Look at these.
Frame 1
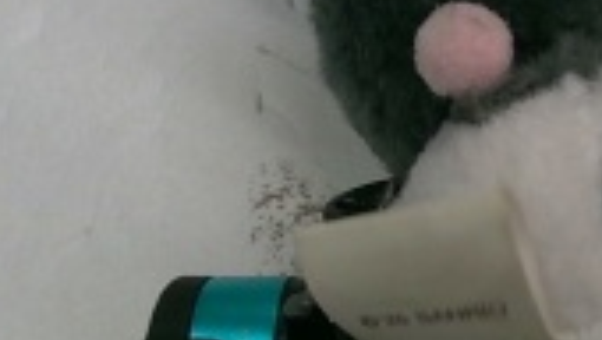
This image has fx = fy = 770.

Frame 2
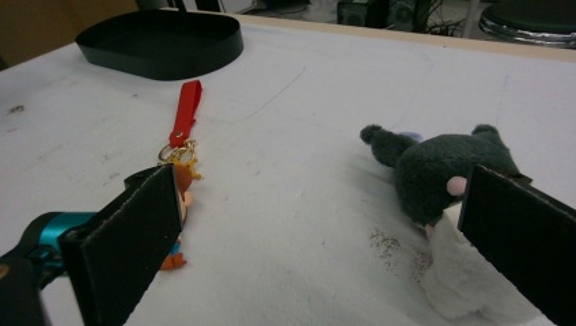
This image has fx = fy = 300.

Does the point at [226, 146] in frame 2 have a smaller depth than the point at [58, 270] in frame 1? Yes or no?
No
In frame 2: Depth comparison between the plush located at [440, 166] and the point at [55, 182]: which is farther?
point at [55, 182]
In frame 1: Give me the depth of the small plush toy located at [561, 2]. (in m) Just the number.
0.066
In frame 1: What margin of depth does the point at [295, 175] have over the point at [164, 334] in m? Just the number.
0.047
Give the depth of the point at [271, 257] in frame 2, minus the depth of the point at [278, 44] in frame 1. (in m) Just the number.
0.036
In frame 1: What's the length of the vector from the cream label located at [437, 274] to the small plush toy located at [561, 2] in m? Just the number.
0.027
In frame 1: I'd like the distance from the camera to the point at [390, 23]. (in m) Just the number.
0.073
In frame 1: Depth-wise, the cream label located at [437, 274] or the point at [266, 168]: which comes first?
cream label located at [437, 274]
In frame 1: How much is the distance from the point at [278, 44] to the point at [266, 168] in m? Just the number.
0.024
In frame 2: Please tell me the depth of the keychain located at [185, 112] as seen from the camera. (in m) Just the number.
0.297
